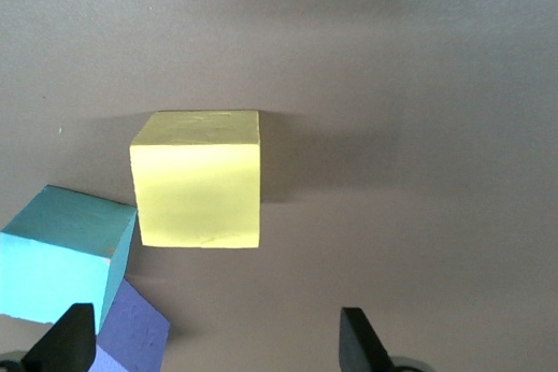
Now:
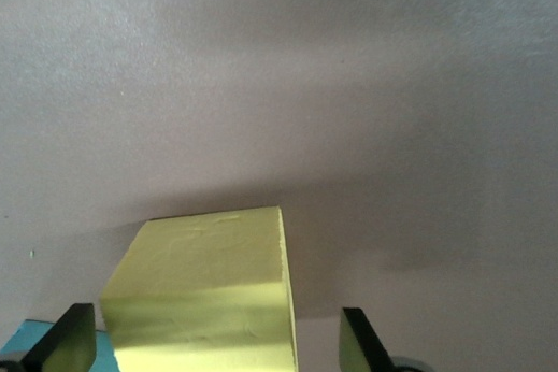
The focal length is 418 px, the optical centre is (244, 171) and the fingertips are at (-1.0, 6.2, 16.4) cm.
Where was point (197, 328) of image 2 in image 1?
[197, 173]
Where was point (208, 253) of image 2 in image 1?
[205, 129]
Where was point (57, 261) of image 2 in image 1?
[81, 138]
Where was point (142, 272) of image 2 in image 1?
[159, 135]
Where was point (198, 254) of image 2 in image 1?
[198, 129]
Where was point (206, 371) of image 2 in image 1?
[198, 207]
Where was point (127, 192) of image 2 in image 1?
[143, 88]
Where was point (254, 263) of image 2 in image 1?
[239, 135]
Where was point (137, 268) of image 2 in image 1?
[155, 133]
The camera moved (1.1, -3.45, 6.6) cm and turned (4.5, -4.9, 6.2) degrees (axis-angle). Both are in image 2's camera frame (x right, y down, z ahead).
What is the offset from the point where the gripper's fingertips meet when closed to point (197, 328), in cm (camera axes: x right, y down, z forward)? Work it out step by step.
Same point in image 1: (197, 173)
Lens distortion: small
With the camera's turn undone = (197, 173) rotated by (-4.5, 4.9, -6.2) degrees = (235, 209)
Parallax in y = 209 - 328 = -119 px
Pixels from centre = 209 - 171 = 38 px
Depth = (focal length * move down - pixels from centre * move ahead) / parallax = (418 * (-3.45) - 38 * 6.6) / (-119) = (-1442.1 - 250.8) / (-119) = -1692.9 / (-119) = 14.2 cm
Right of the camera = (x - centre x) * depth / focal length = (197 - 244) * 14.2 / 418 = -1.6 cm
Down from the camera = (y - centre y) * depth / focal length = (328 - 171) * 14.2 / 418 = 5.3 cm
Offset = (right, down, depth) - fingertips = (-1.6, 5.3, 14.2) - (-1.0, 6.2, 16.4) = (-0.6, -0.9, -2.2) cm
Would closing now pinch that exact spot? maybe
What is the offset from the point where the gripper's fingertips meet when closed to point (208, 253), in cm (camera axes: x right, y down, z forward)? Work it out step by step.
Same point in image 1: (205, 129)
Lens distortion: small
With the camera's turn undone = (205, 129) rotated by (-4.5, 4.9, -6.2) degrees = (238, 165)
Parallax in y = 165 - 253 = -88 px
Pixels from centre = 165 - 171 = -6 px
Depth = (focal length * move down - pixels from centre * move ahead) / parallax = (418 * (-3.45) - (-6) * 6.6) / (-88) = (-1442.1 - (-39.6)) / (-88) = -1402.5 / (-88) = 15.9 cm
Right of the camera = (x - centre x) * depth / focal length = (208 - 244) * 15.9 / 418 = -1.4 cm
Down from the camera = (y - centre y) * depth / focal length = (253 - 171) * 15.9 / 418 = 3.1 cm
Offset = (right, down, depth) - fingertips = (-1.4, 3.1, 15.9) - (-1.0, 6.2, 16.4) = (-0.4, -3.1, -0.5) cm
Would closing now pinch that exact spot? no
